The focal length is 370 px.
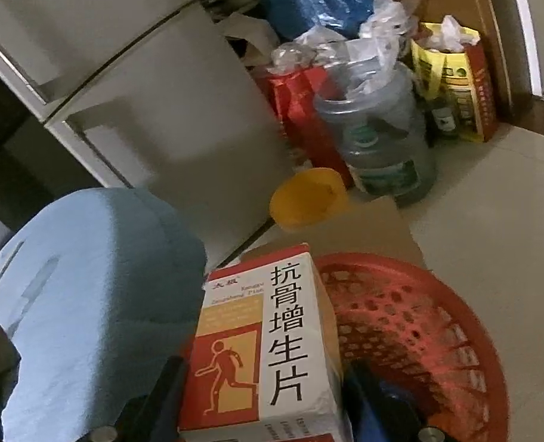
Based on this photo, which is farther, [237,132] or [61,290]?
[237,132]

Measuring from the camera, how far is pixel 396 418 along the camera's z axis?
7.7 cm

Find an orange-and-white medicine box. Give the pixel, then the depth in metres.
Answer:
(269, 373), 0.099 metres

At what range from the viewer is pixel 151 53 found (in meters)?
0.830

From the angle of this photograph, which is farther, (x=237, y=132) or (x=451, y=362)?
(x=237, y=132)

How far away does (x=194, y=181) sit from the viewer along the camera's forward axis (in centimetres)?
102.3

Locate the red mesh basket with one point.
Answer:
(436, 325)

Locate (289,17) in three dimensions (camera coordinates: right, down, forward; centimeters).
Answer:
(6.2, -71.1, 113.3)

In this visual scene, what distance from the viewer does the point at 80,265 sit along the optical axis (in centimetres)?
36.6

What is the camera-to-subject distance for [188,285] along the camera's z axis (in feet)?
1.221

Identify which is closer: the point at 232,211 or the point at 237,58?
the point at 237,58

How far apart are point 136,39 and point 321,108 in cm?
49.7

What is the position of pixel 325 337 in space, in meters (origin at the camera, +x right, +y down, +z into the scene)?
(0.017, 0.036, 0.108)

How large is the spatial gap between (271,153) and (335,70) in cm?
32.3

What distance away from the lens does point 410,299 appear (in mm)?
236

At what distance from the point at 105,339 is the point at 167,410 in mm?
203

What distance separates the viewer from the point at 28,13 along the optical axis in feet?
2.048

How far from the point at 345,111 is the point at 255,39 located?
1.580ft

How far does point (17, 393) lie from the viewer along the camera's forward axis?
0.900 feet
